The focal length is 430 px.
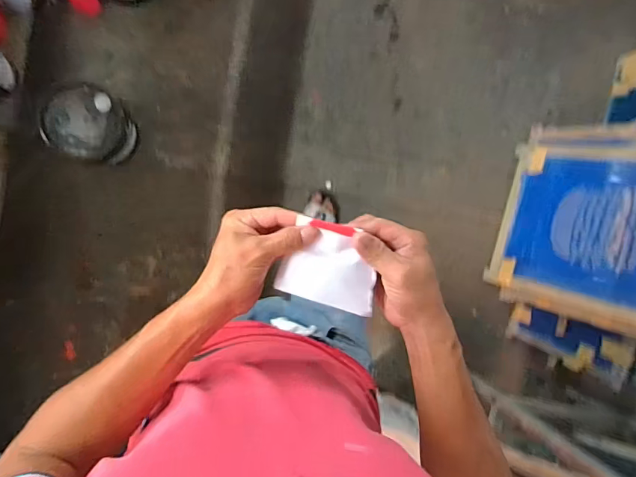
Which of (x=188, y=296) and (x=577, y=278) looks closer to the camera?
(x=188, y=296)

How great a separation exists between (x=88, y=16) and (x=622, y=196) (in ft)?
5.315

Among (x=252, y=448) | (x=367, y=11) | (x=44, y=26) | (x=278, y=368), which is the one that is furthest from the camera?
(x=367, y=11)

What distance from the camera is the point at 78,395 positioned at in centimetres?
40.3

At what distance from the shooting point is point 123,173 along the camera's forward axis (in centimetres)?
130.9

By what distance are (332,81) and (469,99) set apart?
0.465 m

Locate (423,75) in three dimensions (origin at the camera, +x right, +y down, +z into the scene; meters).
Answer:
(0.352, -0.544, 1.420)

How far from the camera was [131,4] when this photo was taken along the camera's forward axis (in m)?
1.285

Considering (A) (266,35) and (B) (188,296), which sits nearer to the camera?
(B) (188,296)

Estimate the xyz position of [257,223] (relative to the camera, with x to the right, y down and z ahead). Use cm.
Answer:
(-6.0, -1.5, 42.5)

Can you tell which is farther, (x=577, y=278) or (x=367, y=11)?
(x=367, y=11)

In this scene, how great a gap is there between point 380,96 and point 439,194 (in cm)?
38.8

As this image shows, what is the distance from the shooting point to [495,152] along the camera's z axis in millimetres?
1447

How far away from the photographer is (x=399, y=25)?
55.73 inches

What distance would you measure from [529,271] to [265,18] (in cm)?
117.1

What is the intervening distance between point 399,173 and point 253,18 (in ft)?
2.255

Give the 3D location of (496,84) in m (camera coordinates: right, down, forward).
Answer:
(0.603, -0.519, 1.441)

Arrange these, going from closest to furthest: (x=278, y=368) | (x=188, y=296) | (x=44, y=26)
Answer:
1. (x=188, y=296)
2. (x=278, y=368)
3. (x=44, y=26)

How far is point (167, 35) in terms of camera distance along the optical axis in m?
1.327

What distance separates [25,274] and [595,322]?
1.644 m

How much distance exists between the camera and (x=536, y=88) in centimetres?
146.2

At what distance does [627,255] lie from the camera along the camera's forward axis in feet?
3.769

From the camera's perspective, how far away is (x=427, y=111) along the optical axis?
4.682ft
